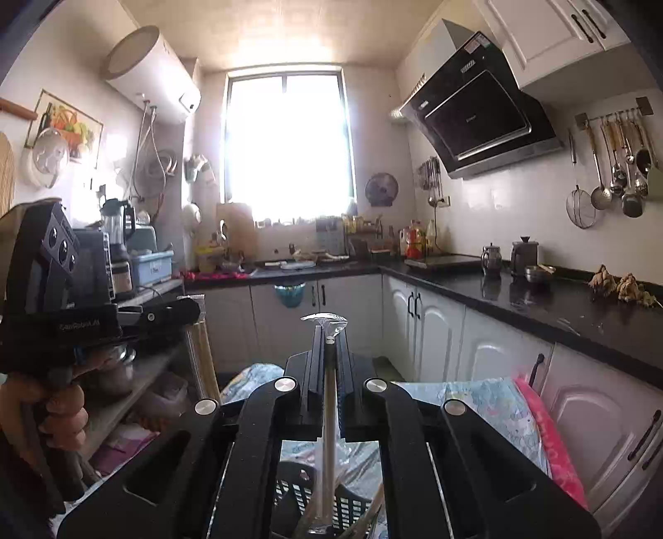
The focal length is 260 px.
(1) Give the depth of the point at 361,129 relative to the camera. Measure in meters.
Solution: Approx. 2.02 meters.
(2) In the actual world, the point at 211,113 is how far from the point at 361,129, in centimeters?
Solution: Approx. 138 centimeters.
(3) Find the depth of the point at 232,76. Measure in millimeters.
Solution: Approx. 1850 millimeters.
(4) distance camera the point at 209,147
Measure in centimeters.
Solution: Approx. 182 centimeters.
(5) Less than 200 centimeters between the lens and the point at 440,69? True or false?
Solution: True.
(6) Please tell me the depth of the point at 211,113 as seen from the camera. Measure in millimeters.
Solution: Approx. 1786 millimeters.
